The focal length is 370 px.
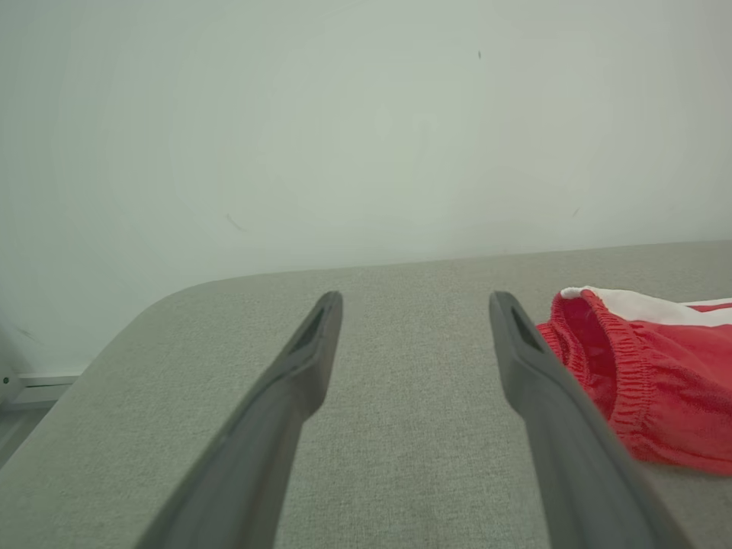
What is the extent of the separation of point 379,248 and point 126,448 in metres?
0.439

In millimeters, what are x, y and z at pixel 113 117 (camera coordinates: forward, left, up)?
(556, 352, 220)

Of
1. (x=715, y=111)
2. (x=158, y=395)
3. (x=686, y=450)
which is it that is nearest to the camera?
(x=686, y=450)

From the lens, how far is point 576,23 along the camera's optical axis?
18.98 inches

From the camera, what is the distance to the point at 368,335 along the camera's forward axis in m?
0.339

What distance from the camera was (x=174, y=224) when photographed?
62.1cm

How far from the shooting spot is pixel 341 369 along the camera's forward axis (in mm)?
305

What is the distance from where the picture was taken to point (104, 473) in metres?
0.262

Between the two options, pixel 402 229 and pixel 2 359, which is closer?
pixel 402 229

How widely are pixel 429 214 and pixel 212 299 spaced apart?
1.137ft

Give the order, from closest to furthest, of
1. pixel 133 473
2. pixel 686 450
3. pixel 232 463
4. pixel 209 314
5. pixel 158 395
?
pixel 232 463
pixel 686 450
pixel 133 473
pixel 158 395
pixel 209 314

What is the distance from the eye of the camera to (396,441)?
0.791 feet

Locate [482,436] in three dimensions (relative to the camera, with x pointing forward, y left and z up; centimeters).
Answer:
(23.4, -7.7, -10.8)

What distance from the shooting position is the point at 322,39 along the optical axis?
1.664 feet

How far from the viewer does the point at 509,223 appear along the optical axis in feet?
1.997

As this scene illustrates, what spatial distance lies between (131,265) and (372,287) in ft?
1.500

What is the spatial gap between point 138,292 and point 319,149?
0.403m

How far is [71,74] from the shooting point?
535mm

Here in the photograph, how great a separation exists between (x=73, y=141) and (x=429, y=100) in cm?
51.7

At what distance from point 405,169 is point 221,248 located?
326mm

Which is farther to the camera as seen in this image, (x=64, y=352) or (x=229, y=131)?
(x=64, y=352)

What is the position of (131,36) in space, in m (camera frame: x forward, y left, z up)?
(0.513, 0.304, 0.311)
